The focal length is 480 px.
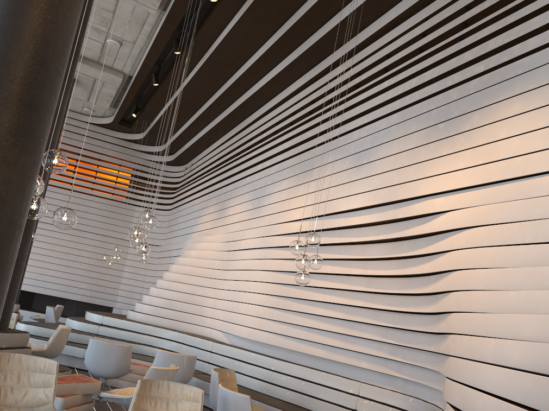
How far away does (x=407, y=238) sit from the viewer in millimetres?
4950

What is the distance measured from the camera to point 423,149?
4.84m

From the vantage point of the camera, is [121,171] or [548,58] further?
[121,171]

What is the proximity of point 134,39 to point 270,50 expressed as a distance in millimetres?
3161

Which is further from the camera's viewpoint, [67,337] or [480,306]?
[67,337]

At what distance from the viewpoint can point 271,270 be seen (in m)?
7.22

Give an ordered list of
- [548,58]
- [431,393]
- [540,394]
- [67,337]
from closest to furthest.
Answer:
1. [540,394]
2. [548,58]
3. [431,393]
4. [67,337]

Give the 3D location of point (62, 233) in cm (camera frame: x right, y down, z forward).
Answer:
(-603, 81, 1357)

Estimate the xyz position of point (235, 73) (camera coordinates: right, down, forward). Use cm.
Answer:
(-72, -242, 916)

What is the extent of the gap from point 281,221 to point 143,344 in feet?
11.8

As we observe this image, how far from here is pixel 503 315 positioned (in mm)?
3252

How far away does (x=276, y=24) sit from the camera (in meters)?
7.51

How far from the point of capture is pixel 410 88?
5334mm

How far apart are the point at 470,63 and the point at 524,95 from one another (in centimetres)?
88

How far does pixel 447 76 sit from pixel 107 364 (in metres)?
5.19

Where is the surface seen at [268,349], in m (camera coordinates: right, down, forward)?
(-0.08, 2.16, 7.00)

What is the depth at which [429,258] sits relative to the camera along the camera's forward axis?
4.58 meters

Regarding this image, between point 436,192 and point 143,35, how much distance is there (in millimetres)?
6901

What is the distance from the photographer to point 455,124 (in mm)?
4550

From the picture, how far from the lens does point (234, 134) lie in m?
10.7

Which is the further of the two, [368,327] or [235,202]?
[235,202]

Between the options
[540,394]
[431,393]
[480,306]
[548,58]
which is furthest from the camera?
[431,393]

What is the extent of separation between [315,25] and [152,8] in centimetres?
288
